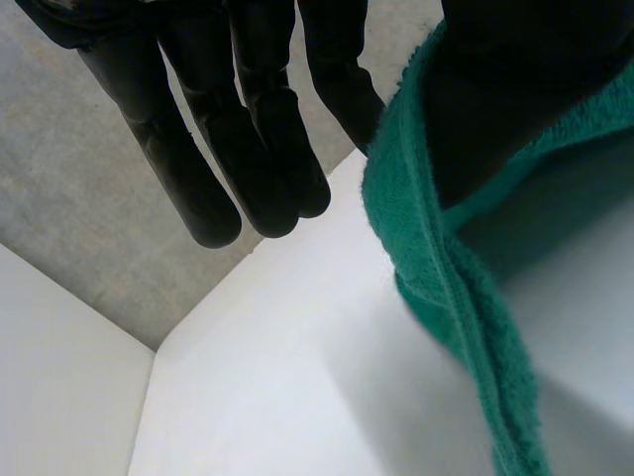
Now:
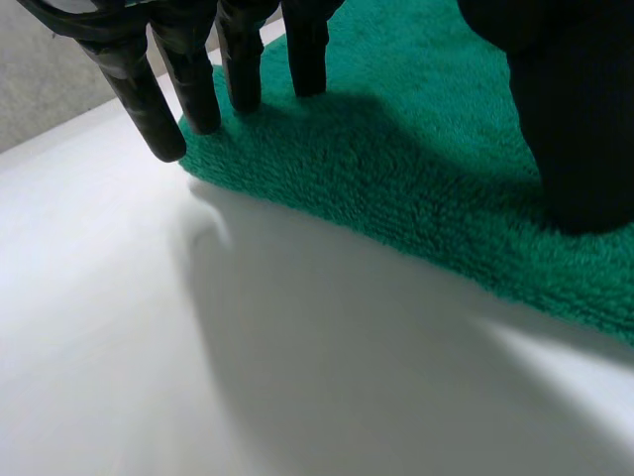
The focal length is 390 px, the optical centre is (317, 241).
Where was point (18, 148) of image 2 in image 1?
[242, 266]
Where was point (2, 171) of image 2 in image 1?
[250, 285]
